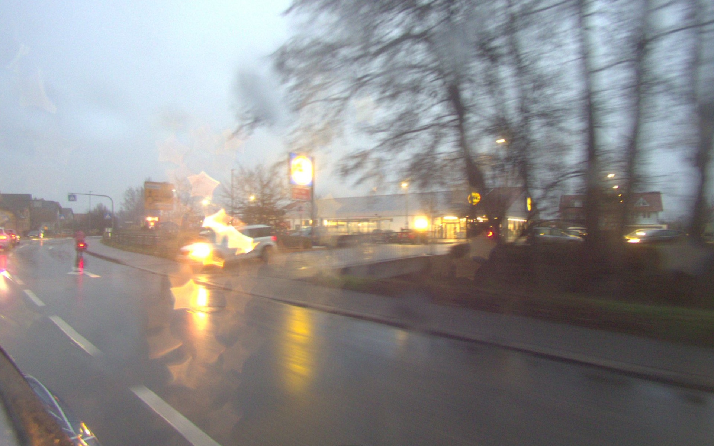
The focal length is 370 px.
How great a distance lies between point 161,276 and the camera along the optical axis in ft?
44.4

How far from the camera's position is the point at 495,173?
10420 millimetres

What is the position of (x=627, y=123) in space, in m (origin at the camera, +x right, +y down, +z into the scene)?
(5.26, -1.82, 7.05)

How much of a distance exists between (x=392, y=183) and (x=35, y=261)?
5516cm

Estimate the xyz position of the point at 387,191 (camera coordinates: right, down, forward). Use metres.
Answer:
(1.17, -0.98, 12.17)

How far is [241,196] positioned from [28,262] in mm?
39159

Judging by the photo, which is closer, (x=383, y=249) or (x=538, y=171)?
(x=538, y=171)

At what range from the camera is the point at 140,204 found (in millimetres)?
20154

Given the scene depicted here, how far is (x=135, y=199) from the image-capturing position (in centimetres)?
2011

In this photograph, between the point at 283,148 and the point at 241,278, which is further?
the point at 241,278

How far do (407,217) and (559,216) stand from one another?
4628 centimetres

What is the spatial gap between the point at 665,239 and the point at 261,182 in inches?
894

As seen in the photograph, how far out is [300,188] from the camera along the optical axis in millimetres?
23892

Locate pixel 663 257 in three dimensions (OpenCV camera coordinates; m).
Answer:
(5.91, 0.66, 7.02)

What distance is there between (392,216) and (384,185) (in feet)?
146

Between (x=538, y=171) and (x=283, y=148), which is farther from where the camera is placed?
(x=283, y=148)

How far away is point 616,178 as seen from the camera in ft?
24.4

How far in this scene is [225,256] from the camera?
1488cm

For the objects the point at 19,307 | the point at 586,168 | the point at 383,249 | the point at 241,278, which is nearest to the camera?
the point at 19,307

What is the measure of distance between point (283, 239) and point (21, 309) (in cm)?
1780

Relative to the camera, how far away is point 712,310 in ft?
18.8

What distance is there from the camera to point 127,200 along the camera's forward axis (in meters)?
19.9

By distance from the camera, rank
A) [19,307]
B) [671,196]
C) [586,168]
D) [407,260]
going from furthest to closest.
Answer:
1. [407,260]
2. [586,168]
3. [19,307]
4. [671,196]
